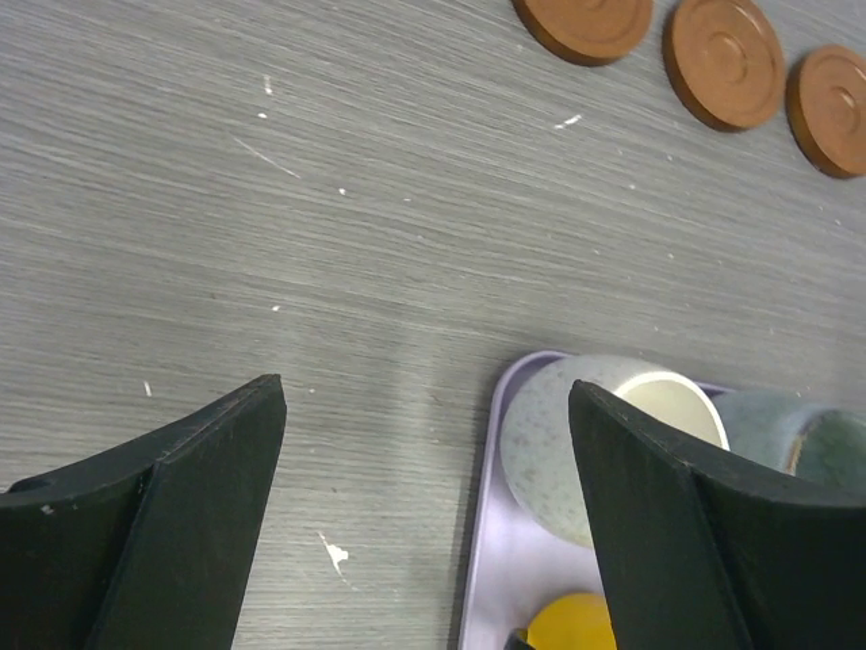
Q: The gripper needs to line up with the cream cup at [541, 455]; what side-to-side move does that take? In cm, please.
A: 5.1 cm to the right
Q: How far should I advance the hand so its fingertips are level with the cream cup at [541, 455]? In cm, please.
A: 2.5 cm
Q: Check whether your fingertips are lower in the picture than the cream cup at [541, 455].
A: no
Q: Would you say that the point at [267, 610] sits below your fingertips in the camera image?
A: yes
